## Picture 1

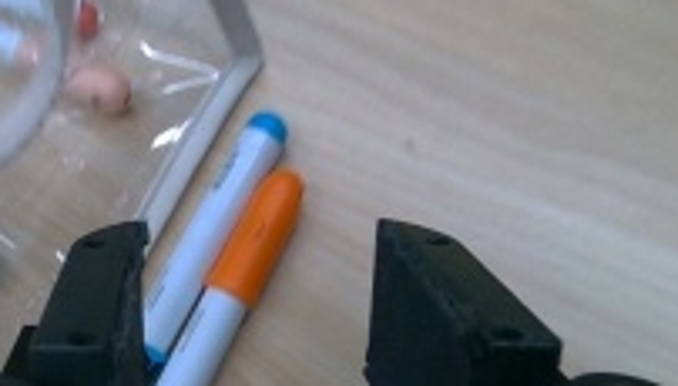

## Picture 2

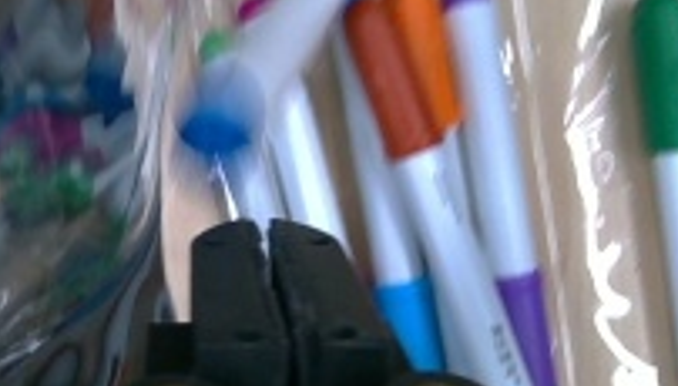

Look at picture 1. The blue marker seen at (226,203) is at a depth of 23.6 cm.
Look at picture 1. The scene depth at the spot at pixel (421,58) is 27.4 cm.
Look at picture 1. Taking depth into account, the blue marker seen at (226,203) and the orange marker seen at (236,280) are 2.7 cm apart.
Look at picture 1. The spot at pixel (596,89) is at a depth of 27.0 cm.
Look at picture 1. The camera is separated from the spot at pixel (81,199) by 24.9 cm.
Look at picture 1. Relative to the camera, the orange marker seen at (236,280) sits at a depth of 22.5 cm.
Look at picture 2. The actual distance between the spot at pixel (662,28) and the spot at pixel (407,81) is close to 7.1 cm.
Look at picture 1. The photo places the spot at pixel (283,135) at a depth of 25.0 cm.
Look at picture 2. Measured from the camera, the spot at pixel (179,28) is 22.9 cm away.
